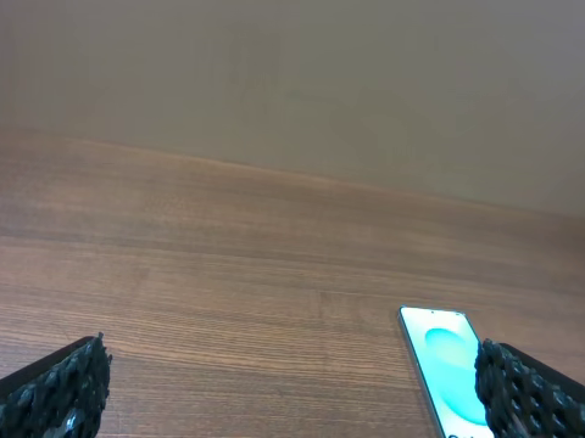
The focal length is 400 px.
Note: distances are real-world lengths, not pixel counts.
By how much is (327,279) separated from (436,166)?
1.114 ft

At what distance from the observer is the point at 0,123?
587mm

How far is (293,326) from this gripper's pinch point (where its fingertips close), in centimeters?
25.2

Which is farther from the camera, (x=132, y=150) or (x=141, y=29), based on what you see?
(x=132, y=150)

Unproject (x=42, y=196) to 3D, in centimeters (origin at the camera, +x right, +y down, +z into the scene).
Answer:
(-28.4, -2.6, 45.1)

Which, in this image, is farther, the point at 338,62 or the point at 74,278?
the point at 338,62

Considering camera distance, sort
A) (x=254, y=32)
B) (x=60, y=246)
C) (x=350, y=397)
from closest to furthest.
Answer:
(x=350, y=397) < (x=60, y=246) < (x=254, y=32)

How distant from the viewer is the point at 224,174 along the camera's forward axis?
58.8 cm

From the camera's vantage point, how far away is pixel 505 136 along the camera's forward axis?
24.32 inches

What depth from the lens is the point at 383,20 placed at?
0.527 meters

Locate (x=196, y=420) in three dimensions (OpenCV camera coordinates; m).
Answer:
(-0.061, 0.130, 0.253)

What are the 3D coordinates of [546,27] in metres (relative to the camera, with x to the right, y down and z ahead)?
(0.353, -0.266, 0.537)

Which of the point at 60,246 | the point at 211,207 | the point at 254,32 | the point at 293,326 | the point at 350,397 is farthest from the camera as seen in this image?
the point at 254,32

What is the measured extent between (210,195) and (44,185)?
0.194 metres

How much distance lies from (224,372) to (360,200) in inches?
14.55

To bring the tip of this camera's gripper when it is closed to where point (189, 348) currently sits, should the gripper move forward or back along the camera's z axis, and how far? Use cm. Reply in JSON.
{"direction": "forward", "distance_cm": 20.7}

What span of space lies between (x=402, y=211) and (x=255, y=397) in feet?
1.282

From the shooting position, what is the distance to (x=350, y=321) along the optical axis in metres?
0.357

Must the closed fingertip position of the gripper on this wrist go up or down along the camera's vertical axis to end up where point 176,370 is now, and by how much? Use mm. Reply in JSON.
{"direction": "down", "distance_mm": 74}

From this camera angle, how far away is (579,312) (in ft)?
1.434

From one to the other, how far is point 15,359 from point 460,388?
32.4 cm

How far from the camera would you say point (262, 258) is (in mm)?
420

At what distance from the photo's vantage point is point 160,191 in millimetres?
510

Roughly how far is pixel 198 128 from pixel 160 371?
40.4 cm

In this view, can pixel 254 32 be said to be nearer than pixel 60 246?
No

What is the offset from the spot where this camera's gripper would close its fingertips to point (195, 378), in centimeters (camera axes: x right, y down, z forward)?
(-6.9, 7.9, 18.4)

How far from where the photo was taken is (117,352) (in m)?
0.289
